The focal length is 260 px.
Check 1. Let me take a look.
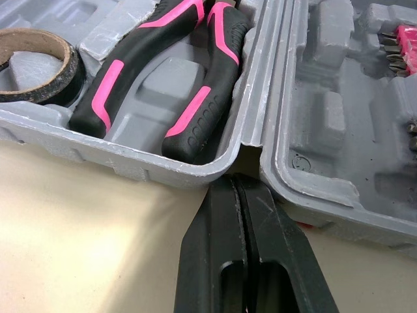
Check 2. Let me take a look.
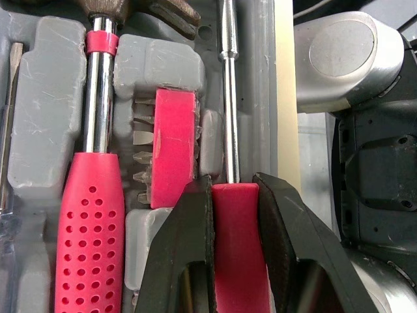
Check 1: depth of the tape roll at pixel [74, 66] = 10 centimeters.
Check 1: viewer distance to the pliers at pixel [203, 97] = 10 centimeters.
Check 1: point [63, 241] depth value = 8 centimeters.
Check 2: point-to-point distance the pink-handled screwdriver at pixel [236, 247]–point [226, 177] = 3 centimeters.
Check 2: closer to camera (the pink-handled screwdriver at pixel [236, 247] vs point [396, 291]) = The pink-handled screwdriver at pixel [236, 247].
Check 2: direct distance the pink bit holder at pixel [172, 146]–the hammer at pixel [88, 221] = 4 centimeters.
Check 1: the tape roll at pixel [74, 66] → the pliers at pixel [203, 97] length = 6 centimeters.
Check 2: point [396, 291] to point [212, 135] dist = 21 centimeters.
